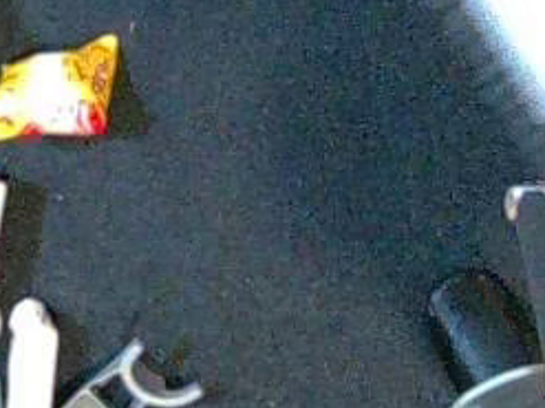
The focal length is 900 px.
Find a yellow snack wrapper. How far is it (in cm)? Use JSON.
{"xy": [54, 93], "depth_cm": 67.0}
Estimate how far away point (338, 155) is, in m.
0.666
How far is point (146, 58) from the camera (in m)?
0.696
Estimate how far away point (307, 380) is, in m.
0.673
